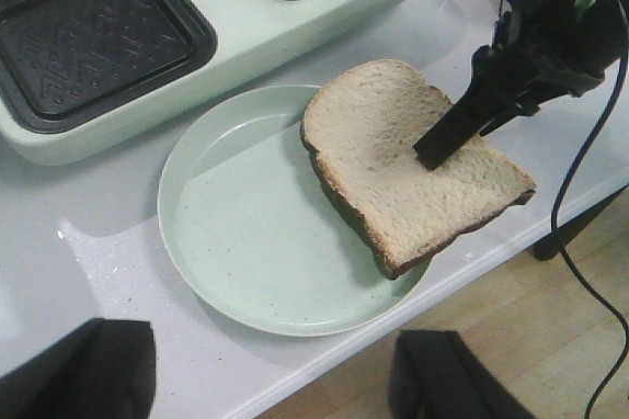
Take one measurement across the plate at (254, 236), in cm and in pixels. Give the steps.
Physical size ≈ 17.4 cm
Opposite edges: (206, 113), (343, 330)
Apparent size = √((343 - 206)² + (330 - 113)²) = 257 px
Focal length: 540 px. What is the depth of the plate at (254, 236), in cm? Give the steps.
Depth = focal length × physical size / apparent size = 540 × 17.4 / 257 = 36.6 cm
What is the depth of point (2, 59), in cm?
33.9
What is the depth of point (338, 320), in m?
0.33
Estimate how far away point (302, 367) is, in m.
0.32
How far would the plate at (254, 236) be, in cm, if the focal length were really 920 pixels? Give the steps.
Depth = focal length × physical size / apparent size = 920 × 17.4 / 257 = 62.3 cm
